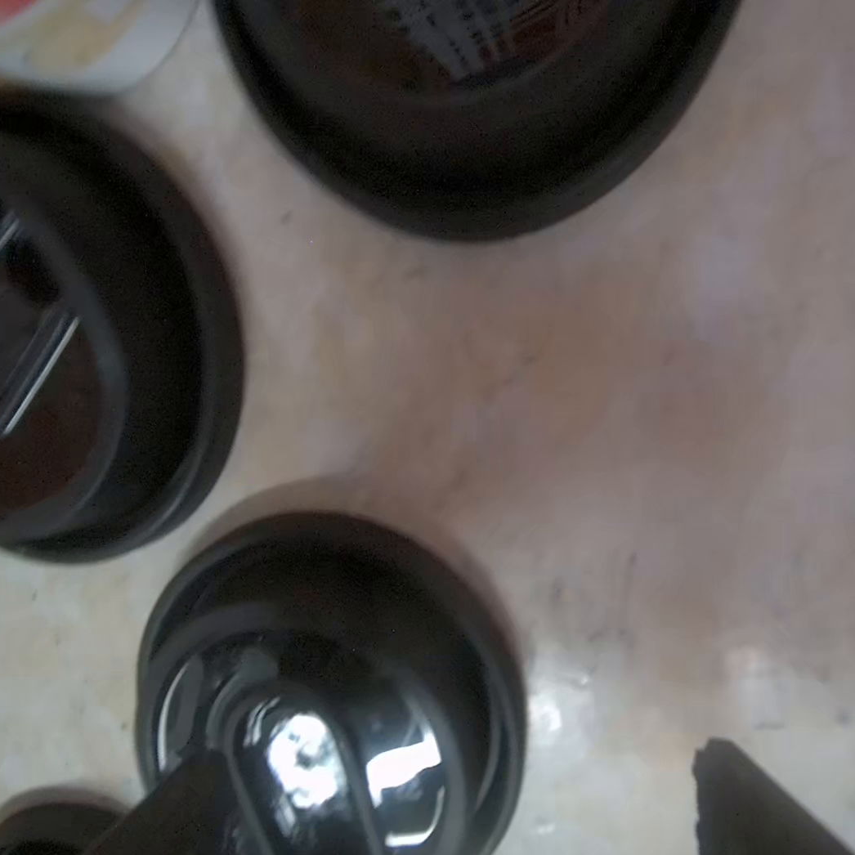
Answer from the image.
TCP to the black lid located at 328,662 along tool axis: 1.9 centimeters
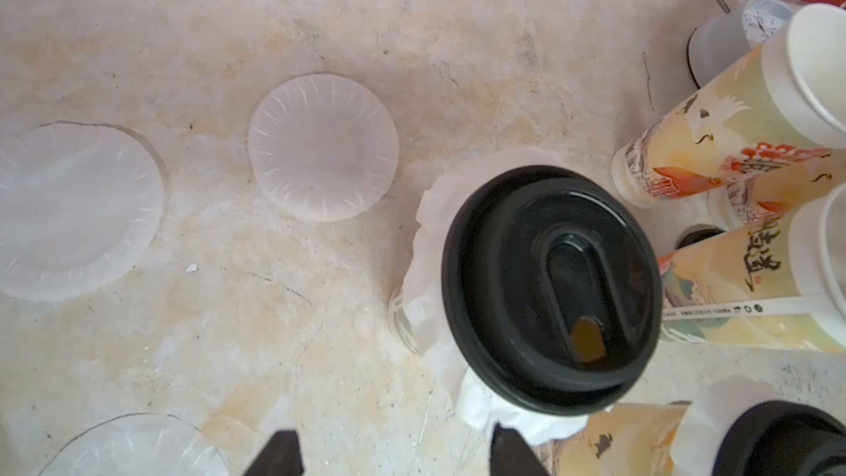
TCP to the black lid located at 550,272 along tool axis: 6.7 centimeters
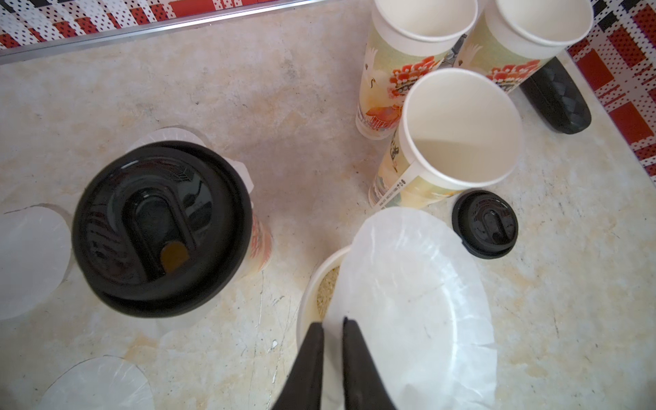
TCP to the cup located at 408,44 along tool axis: 15.9 centimeters
